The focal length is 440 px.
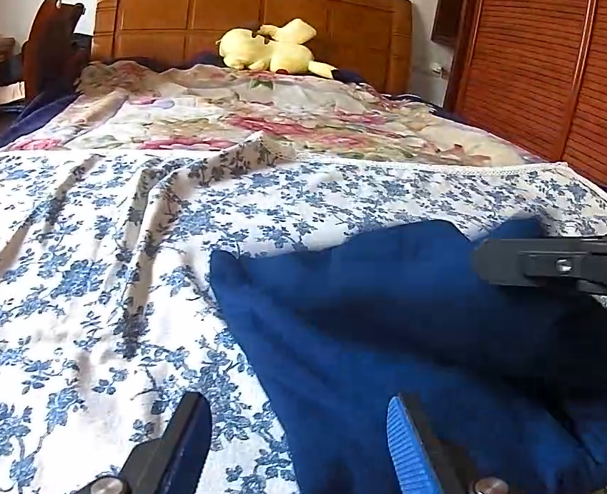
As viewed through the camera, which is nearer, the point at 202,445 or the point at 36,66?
the point at 202,445

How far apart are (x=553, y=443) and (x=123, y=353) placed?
11.91 inches

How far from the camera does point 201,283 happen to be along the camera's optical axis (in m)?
0.393

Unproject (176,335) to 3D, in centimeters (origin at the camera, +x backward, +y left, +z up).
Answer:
(-33.0, 10.0, -6.8)

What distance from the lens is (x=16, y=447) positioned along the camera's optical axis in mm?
195

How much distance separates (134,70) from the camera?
1466 millimetres

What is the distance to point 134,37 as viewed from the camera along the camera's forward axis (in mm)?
1652

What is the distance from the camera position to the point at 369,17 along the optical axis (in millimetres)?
1891

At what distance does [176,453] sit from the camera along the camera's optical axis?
8.4 cm

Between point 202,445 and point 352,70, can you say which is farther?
point 352,70

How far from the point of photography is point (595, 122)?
1.053 meters

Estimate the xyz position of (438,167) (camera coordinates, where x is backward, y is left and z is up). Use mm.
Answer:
(-893, -285, 171)

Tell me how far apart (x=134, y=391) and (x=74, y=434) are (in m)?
0.054

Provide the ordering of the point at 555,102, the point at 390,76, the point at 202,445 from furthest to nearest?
the point at 390,76 → the point at 555,102 → the point at 202,445

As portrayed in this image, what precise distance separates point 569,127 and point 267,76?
109.0cm

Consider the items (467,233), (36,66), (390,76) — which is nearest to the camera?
(467,233)

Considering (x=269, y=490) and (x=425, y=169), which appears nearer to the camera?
(x=269, y=490)

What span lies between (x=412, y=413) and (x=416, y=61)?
2.320 metres

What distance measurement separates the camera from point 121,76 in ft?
4.629

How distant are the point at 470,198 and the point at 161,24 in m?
1.557

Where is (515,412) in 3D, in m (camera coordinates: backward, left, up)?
(-0.224, -0.126, -0.094)

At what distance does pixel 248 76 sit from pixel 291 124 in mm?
530

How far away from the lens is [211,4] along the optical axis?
1.697 meters
